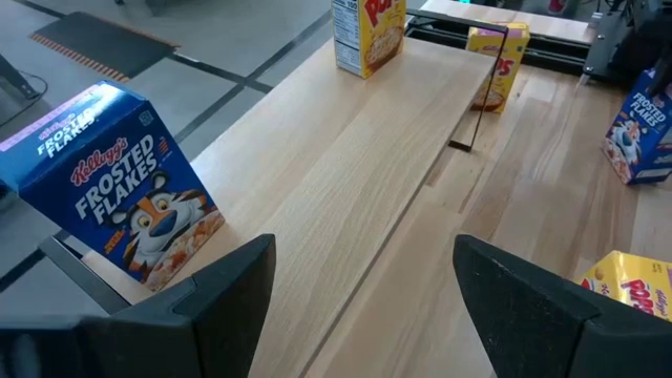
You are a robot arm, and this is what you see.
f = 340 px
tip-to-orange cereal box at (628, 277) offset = 193 millimeters right; 82 millimeters down; 105 millimeters forward
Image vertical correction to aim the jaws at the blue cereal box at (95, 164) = up
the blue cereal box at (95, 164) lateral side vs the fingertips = left
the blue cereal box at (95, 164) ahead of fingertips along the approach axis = 68 millimeters
